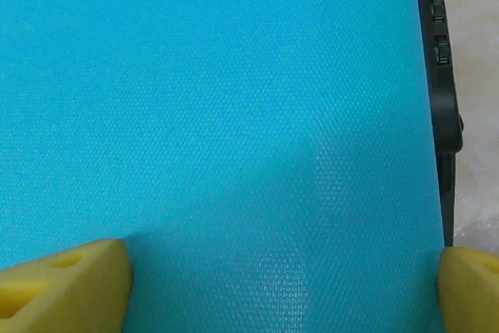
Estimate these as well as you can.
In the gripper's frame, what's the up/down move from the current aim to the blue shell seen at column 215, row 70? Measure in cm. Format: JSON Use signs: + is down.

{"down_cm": -3.3}

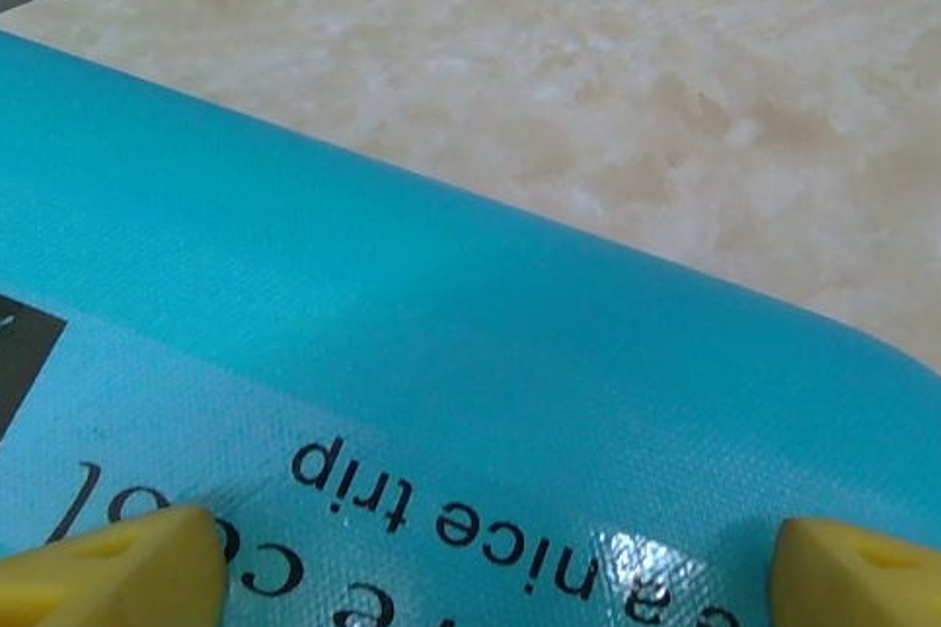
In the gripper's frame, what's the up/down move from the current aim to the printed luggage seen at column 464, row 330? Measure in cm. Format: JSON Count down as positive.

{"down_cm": -1.8}

